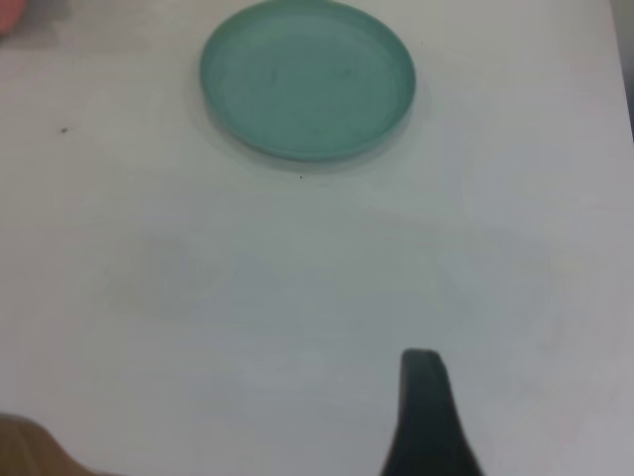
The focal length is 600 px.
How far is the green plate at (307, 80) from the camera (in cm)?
56.6
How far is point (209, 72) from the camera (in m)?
0.570
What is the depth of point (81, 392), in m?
0.421
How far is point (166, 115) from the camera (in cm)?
55.5
